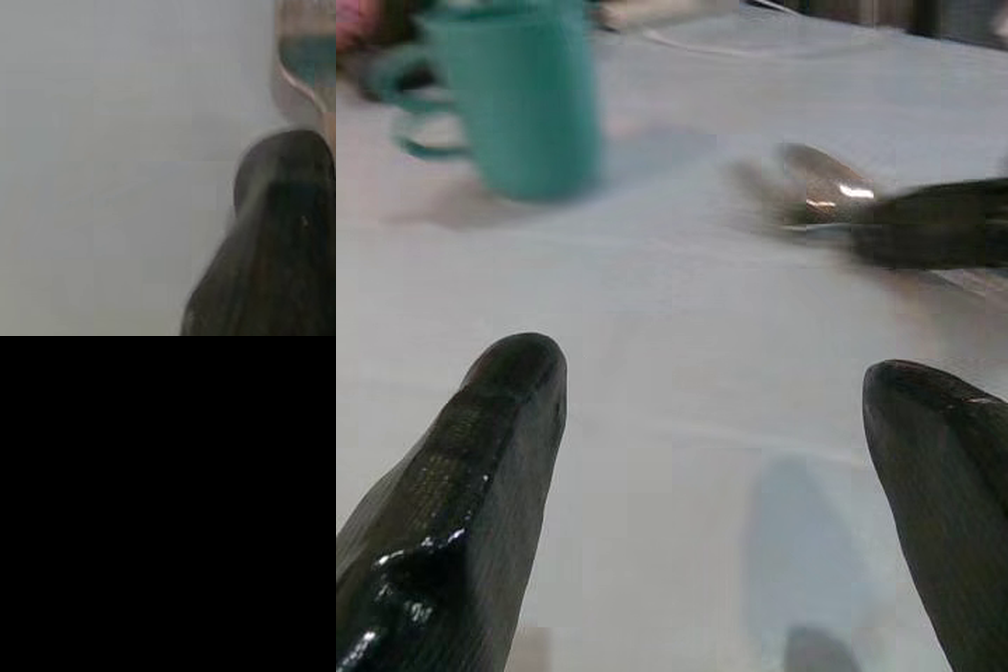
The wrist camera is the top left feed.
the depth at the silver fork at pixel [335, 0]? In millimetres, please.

116

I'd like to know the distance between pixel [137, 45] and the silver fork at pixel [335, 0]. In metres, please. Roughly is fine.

0.04

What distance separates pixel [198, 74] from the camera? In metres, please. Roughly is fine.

0.11

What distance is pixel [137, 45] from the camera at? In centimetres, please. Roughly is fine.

12

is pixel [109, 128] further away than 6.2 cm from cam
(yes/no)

yes

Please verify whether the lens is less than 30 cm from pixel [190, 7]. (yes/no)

yes

